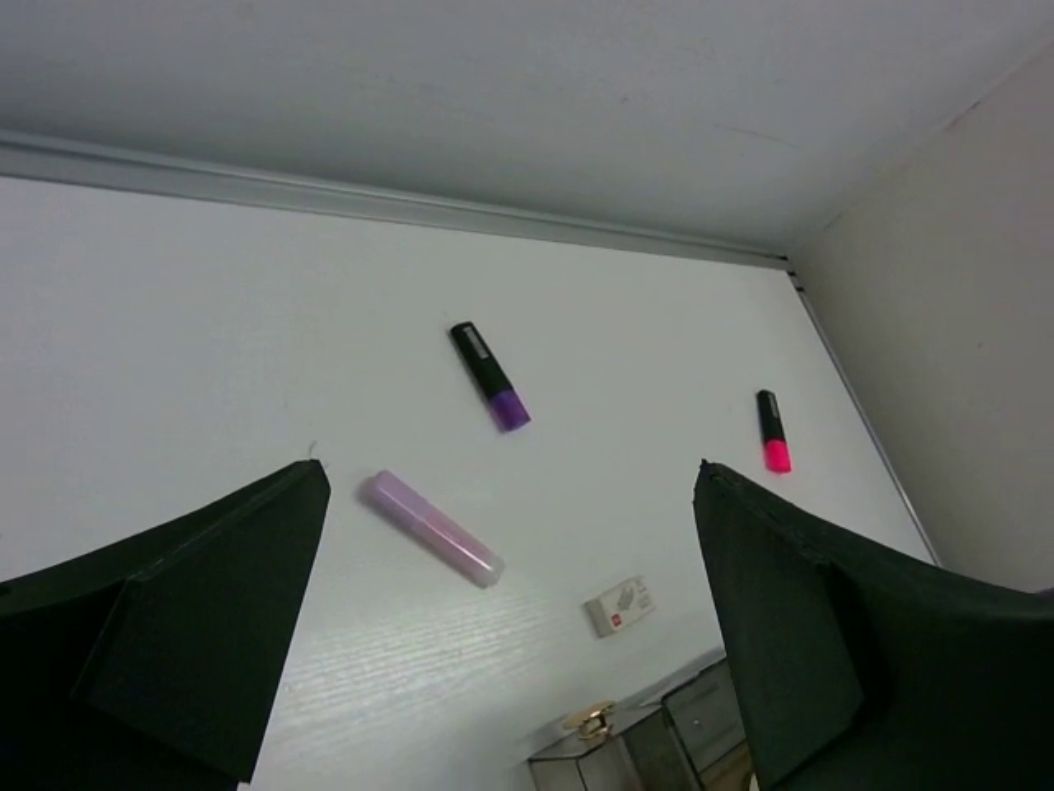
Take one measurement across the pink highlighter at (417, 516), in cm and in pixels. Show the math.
Actual span ≈ 12.1 cm
Opposite edges: (370, 479), (498, 579)
Span in the image = sqrt((498 - 370)^2 + (579 - 479)^2) = 162 px
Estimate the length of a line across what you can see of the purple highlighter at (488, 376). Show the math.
Actual span ≈ 10.7 cm
Opposite edges: (458, 323), (518, 427)
Span in the image = sqrt((518 - 458)^2 + (427 - 323)^2) = 120 px
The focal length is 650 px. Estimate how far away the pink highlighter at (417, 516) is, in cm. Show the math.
Depth = focal length * actual span / span in the image = 650 * 12.1 / 162 = 48.5 cm
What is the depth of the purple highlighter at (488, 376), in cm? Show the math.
Depth = focal length * actual span / span in the image = 650 * 10.7 / 120 = 58.0 cm
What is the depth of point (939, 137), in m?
0.87
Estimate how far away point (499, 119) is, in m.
0.61
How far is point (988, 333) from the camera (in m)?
0.85
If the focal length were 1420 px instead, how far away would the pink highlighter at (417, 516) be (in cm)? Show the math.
Depth = focal length * actual span / span in the image = 1420 * 12.1 / 162 = 106.1 cm
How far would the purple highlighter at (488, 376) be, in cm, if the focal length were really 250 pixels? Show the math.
Depth = focal length * actual span / span in the image = 250 * 10.7 / 120 = 22.3 cm
